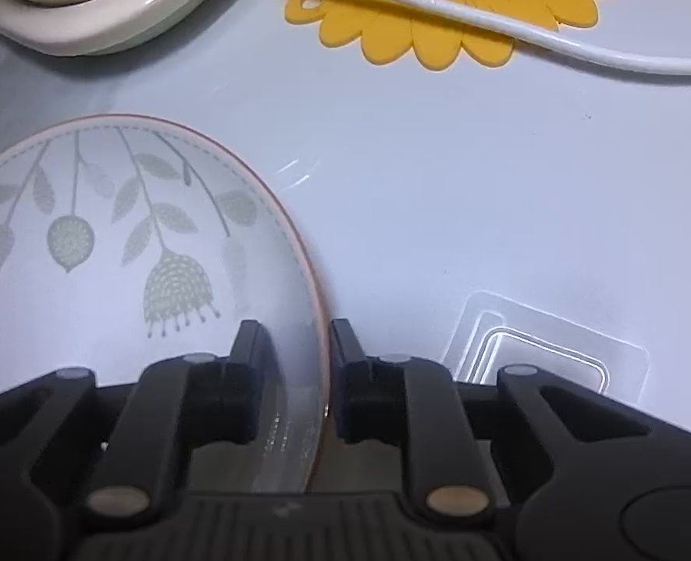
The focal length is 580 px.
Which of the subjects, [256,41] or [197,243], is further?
[256,41]

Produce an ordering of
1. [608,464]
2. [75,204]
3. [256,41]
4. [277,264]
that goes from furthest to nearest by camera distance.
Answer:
[256,41] > [75,204] > [277,264] > [608,464]

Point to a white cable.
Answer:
[553,39]

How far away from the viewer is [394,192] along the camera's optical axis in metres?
0.196

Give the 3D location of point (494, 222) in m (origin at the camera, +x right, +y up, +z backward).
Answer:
(0.049, 0.018, -0.186)

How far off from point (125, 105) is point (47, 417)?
0.624 ft

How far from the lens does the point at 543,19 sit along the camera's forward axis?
20.0cm

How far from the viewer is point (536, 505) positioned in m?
0.059

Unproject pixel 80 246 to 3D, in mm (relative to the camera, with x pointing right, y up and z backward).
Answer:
(-91, 10, -185)

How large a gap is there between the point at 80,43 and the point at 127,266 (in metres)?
0.106

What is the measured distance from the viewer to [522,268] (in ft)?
0.590

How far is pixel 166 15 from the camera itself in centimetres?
21.0

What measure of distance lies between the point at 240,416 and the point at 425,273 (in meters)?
0.098

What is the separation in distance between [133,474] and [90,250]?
14.0 centimetres

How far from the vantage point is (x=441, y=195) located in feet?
0.631

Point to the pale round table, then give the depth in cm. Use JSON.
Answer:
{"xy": [593, 220], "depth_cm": 18.0}

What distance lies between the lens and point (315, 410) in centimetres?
14.5

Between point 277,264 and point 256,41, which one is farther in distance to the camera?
point 256,41

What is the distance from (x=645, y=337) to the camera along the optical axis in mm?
166
